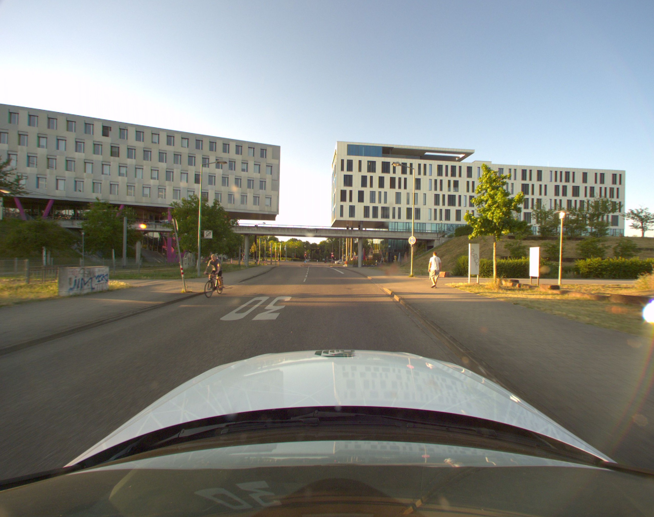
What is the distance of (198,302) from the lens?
8809mm

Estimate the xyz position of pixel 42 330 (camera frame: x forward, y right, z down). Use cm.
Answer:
(505, -596, 150)

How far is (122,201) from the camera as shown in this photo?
4871 cm

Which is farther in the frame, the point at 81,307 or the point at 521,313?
the point at 81,307

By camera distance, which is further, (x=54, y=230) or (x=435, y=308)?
(x=54, y=230)

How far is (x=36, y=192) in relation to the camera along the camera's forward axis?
148ft

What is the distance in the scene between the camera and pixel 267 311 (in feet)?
23.6

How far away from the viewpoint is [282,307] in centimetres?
777

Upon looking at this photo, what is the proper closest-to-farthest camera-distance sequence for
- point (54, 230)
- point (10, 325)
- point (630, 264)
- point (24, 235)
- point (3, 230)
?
point (10, 325)
point (630, 264)
point (24, 235)
point (54, 230)
point (3, 230)

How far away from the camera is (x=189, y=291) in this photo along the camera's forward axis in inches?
429

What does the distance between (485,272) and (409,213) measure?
134 ft

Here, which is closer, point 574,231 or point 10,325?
point 10,325

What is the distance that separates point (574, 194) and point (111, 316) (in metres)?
87.5

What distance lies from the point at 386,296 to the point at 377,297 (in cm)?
47

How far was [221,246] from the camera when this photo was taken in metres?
24.2

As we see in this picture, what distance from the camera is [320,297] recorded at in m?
9.79

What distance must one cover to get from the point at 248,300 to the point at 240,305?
0.97m

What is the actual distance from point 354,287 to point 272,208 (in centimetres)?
4835

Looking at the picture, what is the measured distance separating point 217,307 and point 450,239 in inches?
1667

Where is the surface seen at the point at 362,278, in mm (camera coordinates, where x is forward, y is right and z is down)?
(19038, 2406, 1649)

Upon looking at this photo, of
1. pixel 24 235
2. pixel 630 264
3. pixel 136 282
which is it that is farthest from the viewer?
pixel 24 235

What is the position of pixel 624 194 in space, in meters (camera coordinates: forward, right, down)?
(61.78, 73.91, -15.55)

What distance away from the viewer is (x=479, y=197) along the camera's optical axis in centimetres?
1169
